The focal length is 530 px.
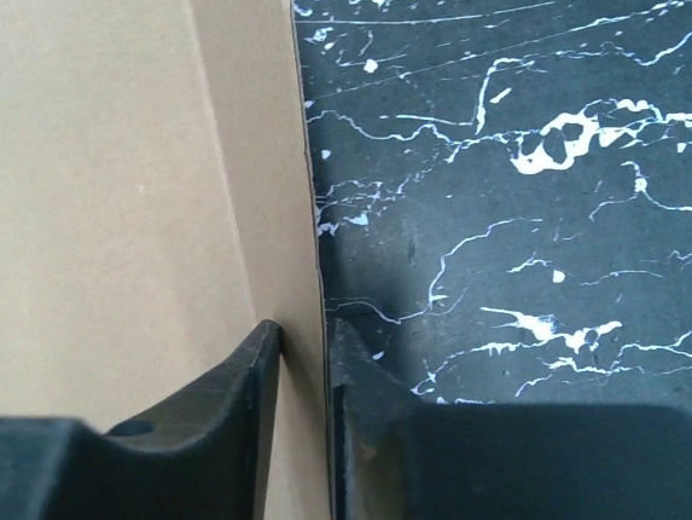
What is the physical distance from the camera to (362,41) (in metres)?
0.261

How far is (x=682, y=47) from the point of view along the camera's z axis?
0.252m

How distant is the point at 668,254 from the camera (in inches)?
9.76

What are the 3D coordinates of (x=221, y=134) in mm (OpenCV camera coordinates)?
(-62, -62, 260)

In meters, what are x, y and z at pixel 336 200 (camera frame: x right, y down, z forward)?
(-0.005, -0.029, 0.258)

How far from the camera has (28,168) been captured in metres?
0.266

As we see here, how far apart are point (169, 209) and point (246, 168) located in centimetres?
4.4

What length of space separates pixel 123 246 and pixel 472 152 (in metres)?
0.179

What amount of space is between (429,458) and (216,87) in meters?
0.259

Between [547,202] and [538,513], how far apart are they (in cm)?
24.1

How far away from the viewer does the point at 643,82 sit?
25.2cm

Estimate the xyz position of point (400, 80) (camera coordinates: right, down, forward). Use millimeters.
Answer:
(26, -88, 259)

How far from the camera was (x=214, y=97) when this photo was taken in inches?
10.27

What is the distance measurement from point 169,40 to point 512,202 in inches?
7.42

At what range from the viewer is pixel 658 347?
24.6 centimetres

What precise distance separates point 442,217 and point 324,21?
0.114 metres

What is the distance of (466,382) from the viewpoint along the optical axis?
0.250 m

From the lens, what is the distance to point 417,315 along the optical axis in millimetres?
253
